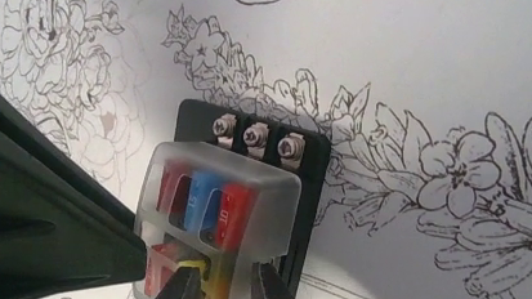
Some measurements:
How far do the arm's fingertips sit from the red fuse at (x=237, y=199)? Answer in a sentence.

The Euclidean distance from the gripper fingertips to the red fuse at (x=237, y=199) is 2.4 centimeters.

